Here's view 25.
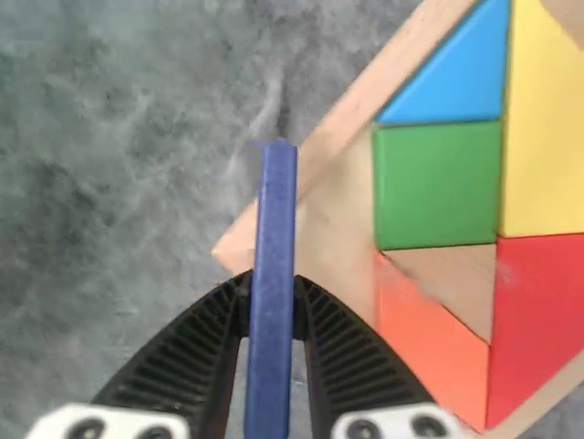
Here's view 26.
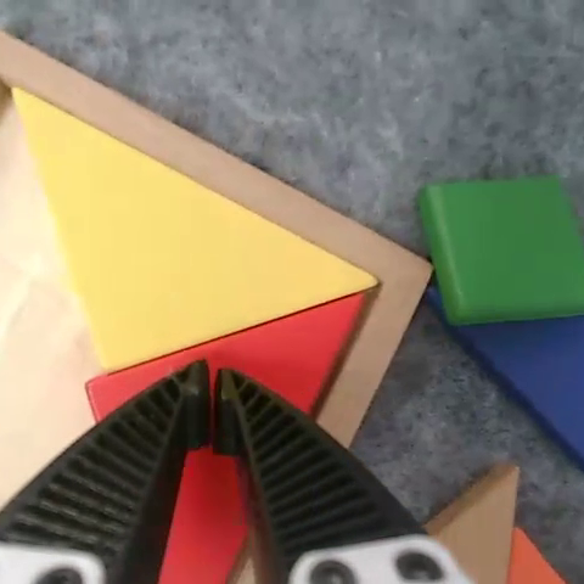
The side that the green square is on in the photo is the right.
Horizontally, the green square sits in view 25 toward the right.
